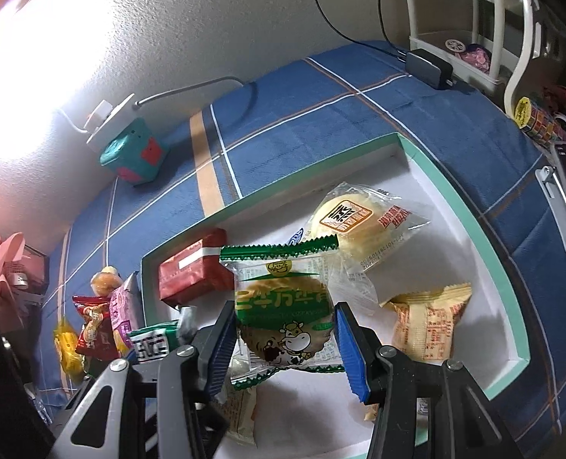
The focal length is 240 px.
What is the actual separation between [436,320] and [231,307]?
0.12m

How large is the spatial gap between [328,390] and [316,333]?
0.280 feet

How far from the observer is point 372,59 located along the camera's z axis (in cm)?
31.0

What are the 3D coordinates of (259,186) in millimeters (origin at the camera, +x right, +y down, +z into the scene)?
(-24, -46, 245)

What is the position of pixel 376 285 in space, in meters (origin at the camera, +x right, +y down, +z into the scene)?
(0.072, 0.043, 0.168)

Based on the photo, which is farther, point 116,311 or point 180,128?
point 180,128

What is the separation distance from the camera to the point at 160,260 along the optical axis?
223 mm

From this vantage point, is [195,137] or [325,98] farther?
[195,137]

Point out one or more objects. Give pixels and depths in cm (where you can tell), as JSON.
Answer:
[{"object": "crinkly clear cow-print cake wrapper", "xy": [285, 319]}, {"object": "cream pillow pack", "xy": [428, 323], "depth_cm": 11.1}]

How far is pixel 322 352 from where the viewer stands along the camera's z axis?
0.330ft

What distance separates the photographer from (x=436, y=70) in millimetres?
220

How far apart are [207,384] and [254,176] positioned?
220 millimetres

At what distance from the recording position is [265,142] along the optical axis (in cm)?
27.5

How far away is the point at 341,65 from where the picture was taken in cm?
31.9

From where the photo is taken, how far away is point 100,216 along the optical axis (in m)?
0.35

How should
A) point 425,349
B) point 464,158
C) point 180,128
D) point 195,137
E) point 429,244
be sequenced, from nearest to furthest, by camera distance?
point 425,349 < point 429,244 < point 464,158 < point 195,137 < point 180,128

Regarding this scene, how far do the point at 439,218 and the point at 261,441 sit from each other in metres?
0.24

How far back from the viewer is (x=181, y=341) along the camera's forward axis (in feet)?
0.41
